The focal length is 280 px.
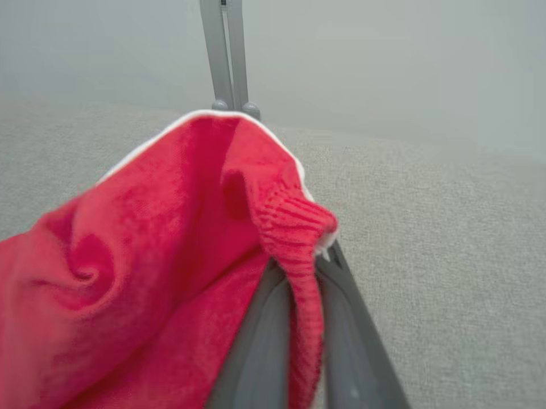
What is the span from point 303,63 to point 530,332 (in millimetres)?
541

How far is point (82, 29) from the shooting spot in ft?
1.96

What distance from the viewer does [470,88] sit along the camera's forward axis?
50.8 cm

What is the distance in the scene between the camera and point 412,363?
14.5cm

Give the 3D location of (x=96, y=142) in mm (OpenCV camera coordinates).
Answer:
(-174, -61, 288)

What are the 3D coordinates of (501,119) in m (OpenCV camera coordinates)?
(0.467, -0.176, 0.531)

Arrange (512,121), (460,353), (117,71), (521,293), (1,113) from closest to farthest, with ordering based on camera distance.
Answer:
(460,353) < (521,293) < (1,113) < (512,121) < (117,71)

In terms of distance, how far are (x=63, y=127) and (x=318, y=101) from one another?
45.1cm

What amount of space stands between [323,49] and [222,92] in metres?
0.24

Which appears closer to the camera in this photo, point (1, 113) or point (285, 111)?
point (1, 113)

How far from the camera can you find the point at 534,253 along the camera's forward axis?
0.20 meters

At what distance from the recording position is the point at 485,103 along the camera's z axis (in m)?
0.52

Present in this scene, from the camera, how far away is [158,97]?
2.212ft

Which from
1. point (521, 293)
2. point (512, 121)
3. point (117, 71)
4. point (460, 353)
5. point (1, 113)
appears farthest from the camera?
point (117, 71)

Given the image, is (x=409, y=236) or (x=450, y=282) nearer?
(x=450, y=282)

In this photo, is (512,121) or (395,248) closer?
(395,248)

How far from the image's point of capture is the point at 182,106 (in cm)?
67.6

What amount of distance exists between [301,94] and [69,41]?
0.52 meters

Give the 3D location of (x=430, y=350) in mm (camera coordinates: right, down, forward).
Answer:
(88, 82, 149)

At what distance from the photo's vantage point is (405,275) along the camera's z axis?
0.18 m

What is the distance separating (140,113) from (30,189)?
0.478 ft

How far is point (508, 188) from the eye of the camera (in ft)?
0.83

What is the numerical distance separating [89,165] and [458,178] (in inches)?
13.53
